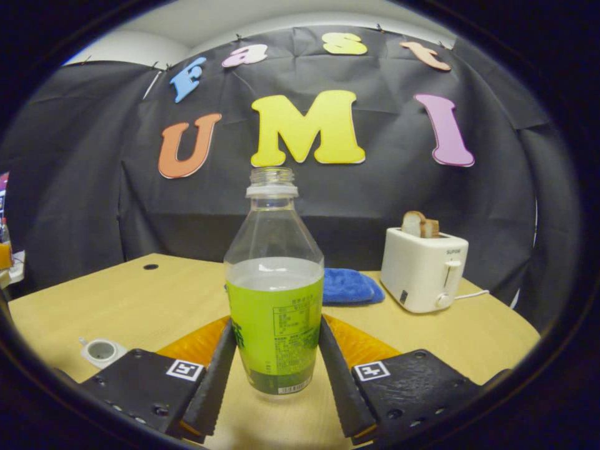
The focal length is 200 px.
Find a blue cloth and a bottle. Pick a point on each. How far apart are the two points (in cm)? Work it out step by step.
Blue cloth: at (349, 288), depth ≈ 40.0 cm
Bottle: at (274, 257), depth ≈ 9.8 cm
Gap across the image ≈ 20.0 cm
Depth gap = 40.0 - 9.8 = 30.2 cm
Total distance = √(gap across the image² + depth gap²) = √(20.0² + 30.2²) = 36.2 cm
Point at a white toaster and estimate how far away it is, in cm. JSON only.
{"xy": [424, 260], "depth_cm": 28.0}
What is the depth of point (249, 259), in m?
0.098
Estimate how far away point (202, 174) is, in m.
0.682
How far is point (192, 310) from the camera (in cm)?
34.9
